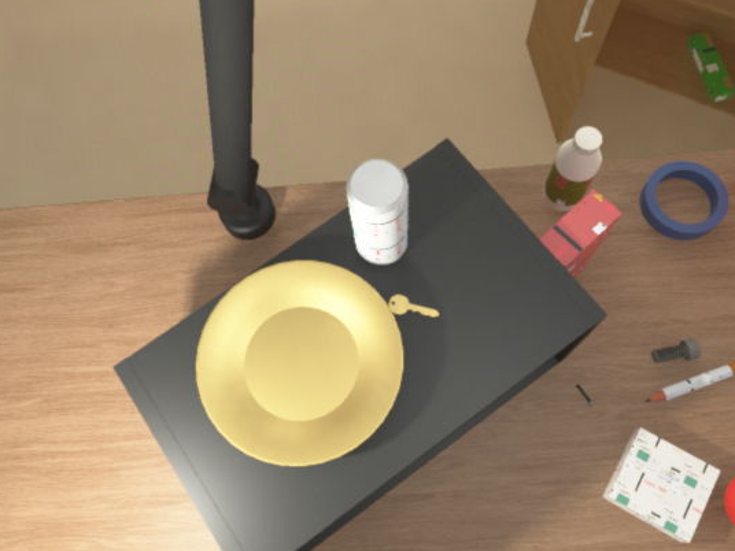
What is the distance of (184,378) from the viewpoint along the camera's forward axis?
2.277ft

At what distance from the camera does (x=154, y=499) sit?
841mm

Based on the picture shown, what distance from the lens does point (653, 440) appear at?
80.8 centimetres

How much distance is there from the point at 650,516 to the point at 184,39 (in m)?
1.817

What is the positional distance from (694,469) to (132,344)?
68.7cm

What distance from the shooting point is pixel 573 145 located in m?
0.817

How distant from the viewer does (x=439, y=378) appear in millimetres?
681

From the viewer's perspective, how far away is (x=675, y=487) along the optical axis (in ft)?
2.594

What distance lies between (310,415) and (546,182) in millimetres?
455

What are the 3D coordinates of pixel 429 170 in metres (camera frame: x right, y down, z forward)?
(0.066, -0.112, 0.755)

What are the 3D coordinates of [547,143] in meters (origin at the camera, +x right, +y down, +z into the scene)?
(0.479, -0.352, 1.890)

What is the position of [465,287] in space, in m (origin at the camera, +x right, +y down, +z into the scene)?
(0.098, 0.012, 0.710)

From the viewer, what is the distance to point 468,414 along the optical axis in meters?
0.669

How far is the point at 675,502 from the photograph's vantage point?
0.785 meters

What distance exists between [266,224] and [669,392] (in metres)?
0.534

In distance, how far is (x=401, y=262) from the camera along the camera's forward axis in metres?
0.722
